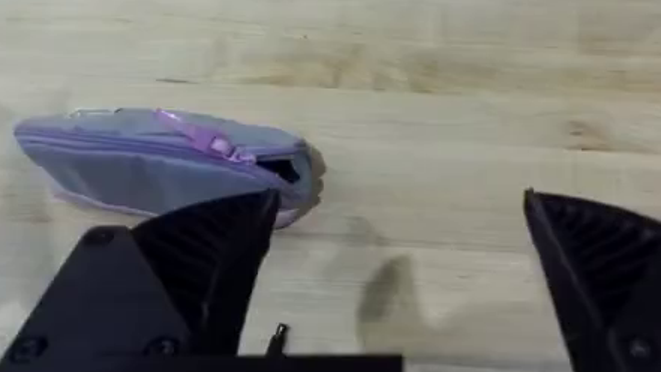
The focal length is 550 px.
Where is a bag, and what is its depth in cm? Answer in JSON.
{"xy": [138, 161], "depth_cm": 38.0}
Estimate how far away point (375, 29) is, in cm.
51.0
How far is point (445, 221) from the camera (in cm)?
45.5
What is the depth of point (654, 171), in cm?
46.1
